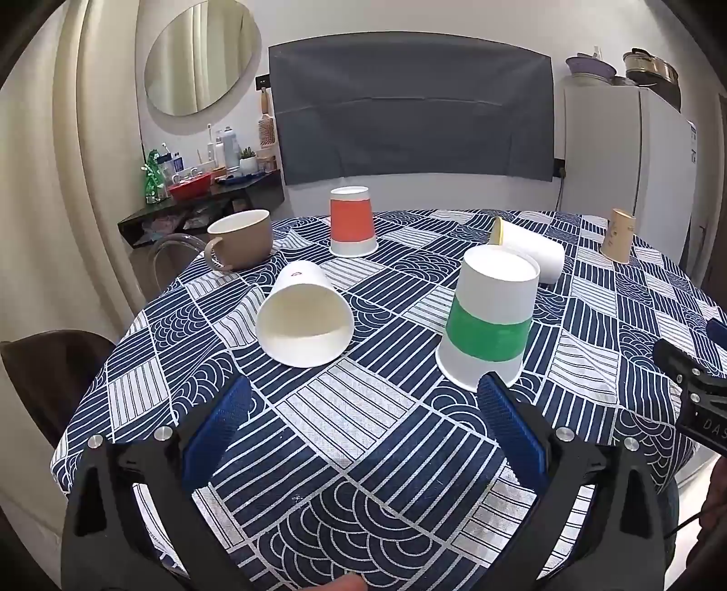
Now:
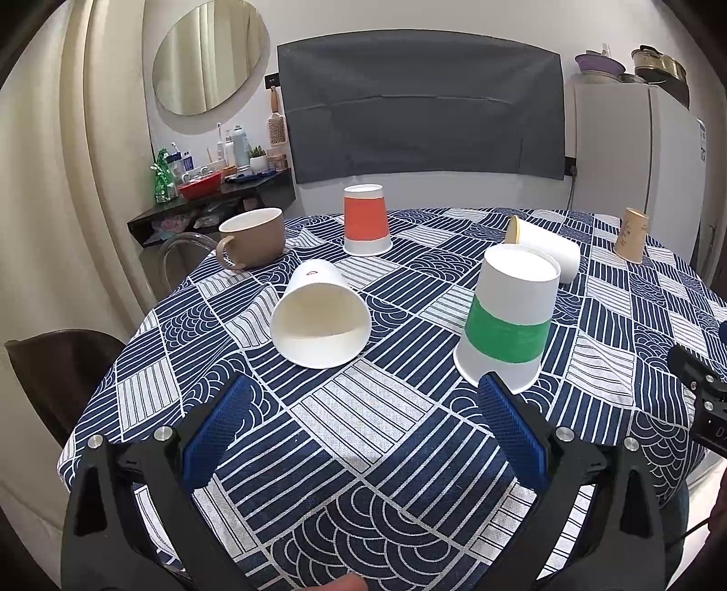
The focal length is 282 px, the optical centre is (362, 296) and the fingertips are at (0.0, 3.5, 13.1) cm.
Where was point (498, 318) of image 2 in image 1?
[478, 318]
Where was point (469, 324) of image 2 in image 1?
[450, 324]
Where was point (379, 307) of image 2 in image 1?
[363, 307]
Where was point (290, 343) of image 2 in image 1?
[276, 343]
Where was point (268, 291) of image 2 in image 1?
[255, 292]
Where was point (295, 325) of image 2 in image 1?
[280, 325]
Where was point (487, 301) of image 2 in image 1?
[466, 301]
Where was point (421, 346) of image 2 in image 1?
[404, 345]
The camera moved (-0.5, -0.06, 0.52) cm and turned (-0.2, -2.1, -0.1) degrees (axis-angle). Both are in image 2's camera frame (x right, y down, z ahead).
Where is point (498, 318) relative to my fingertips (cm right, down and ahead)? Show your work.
Match in image 1: (478, 318)
Lens distortion: small
Without the rotation = (478, 318) rotated by (0.2, 2.1, 0.1) degrees = (490, 318)
Disparity in x = 490 - 498 = -8 px, too small to triangulate
Estimated depth: about 15.8 cm
Right of the camera: about 8.3 cm
Down from the camera: about 1.3 cm
From the fingertips = (right, down, depth) - fingertips = (8.3, 1.3, 15.8) - (0.0, 3.5, 13.1) = (8.3, -2.2, 2.7) cm
Would closing now pinch that exact spot? no
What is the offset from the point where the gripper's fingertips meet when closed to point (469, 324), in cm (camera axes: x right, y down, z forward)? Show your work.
Match in image 1: (450, 324)
Lens distortion: small
Without the rotation = (450, 324) rotated by (0.2, 2.1, 0.1) degrees = (461, 324)
Disparity in x = 461 - 469 = -8 px, too small to triangulate
Estimated depth: about 18.8 cm
Right of the camera: about 7.5 cm
Down from the camera: about 2.0 cm
From the fingertips = (right, down, depth) - fingertips = (7.5, 2.0, 18.8) - (0.0, 3.5, 13.1) = (7.5, -1.5, 5.7) cm
Would closing now pinch that exact spot? no
